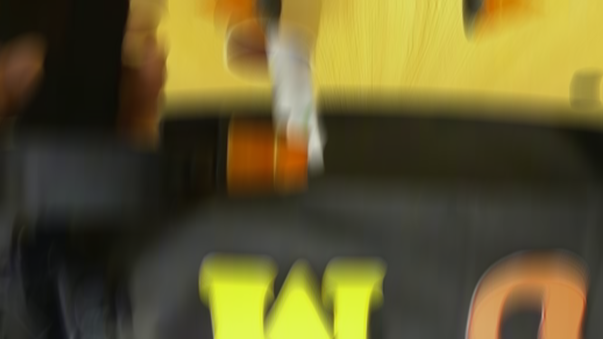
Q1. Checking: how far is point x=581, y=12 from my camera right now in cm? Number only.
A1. 25

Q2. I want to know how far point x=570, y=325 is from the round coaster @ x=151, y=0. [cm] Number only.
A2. 90

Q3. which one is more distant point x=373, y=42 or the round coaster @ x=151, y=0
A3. point x=373, y=42

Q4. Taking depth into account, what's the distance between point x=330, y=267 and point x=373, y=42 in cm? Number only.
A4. 43

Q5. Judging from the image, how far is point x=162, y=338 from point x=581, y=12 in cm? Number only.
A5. 91

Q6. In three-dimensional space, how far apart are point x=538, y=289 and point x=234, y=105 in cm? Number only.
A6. 72

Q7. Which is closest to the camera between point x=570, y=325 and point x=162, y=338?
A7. point x=570, y=325

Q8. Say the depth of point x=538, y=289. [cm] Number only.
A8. 57

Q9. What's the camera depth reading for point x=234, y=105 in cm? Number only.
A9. 72

